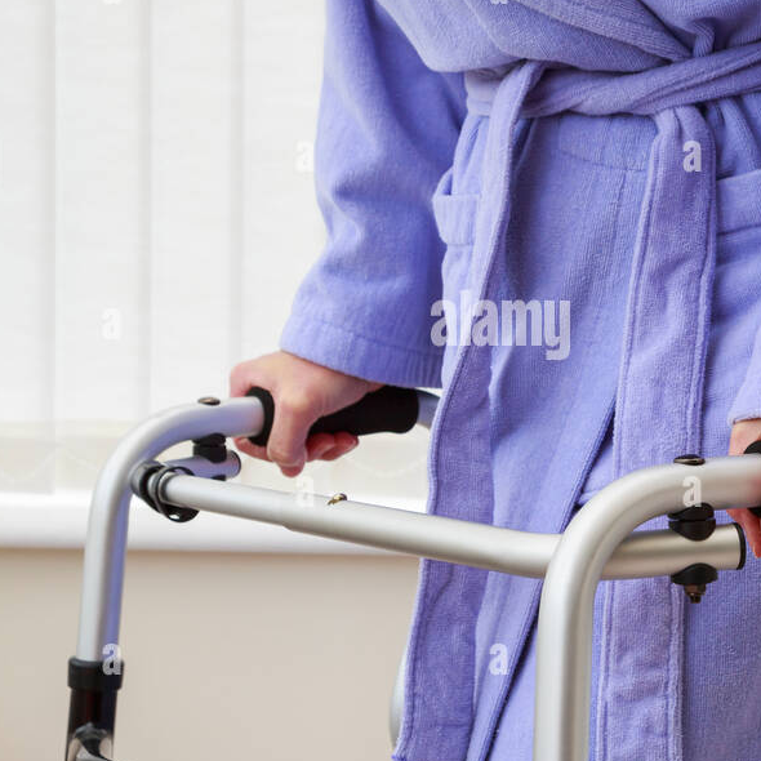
distance camera the bathrobe belt
Reply in plain English.
The camera is 1.35 metres from the bathrobe belt.
please estimate depth for the metal frame tube at column 450, row 533
Reply in plain English.
Looks like 1.25 metres.
